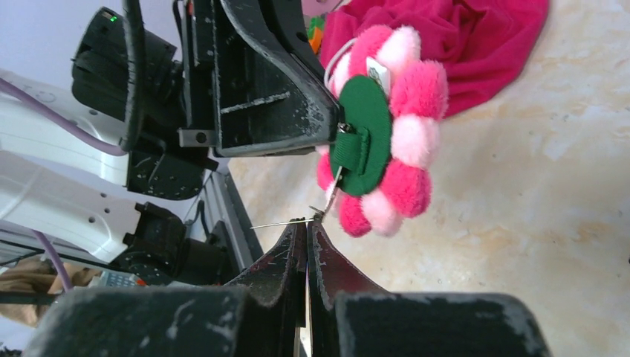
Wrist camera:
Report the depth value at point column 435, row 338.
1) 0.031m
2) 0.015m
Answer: 1)
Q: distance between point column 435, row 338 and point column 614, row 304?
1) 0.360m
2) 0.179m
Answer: 2)
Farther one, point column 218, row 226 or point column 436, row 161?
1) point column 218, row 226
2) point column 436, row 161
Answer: 1)
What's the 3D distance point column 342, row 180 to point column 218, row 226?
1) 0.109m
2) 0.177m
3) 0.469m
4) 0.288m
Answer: 3)
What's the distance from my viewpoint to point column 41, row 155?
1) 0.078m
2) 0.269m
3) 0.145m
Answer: 2)
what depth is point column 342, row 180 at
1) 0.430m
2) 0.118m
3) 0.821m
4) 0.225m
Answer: 2)
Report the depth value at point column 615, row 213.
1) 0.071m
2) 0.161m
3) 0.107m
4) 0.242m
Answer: 2)
